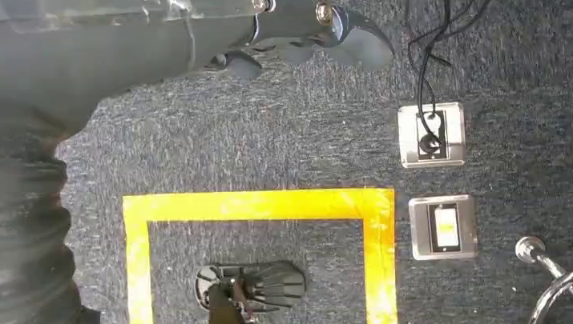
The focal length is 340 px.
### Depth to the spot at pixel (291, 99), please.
Approx. 69.0 centimeters.

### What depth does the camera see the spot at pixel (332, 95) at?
Approx. 66.9 centimeters.

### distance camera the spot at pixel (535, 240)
Approx. 56.2 centimeters.

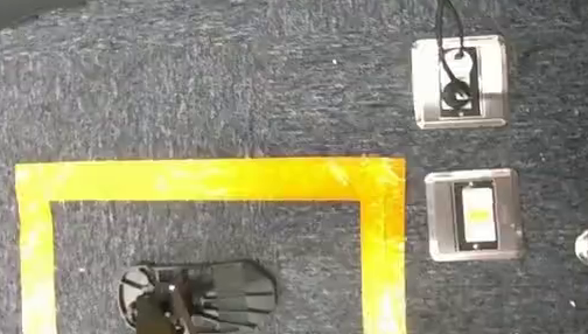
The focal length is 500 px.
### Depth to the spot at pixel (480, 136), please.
Approx. 63.5 centimeters.

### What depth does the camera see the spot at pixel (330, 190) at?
Approx. 68.3 centimeters.

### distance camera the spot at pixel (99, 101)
Approx. 74.3 centimeters.

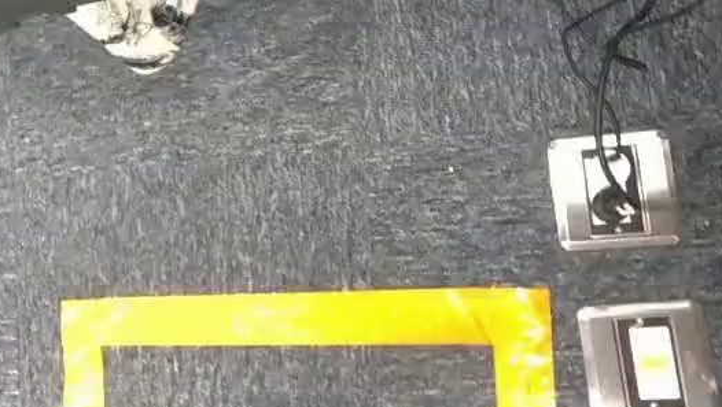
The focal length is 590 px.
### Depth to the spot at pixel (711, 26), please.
Approx. 59.6 centimeters.

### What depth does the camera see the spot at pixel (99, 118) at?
Approx. 74.4 centimeters.

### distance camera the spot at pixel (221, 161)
Approx. 70.8 centimeters.

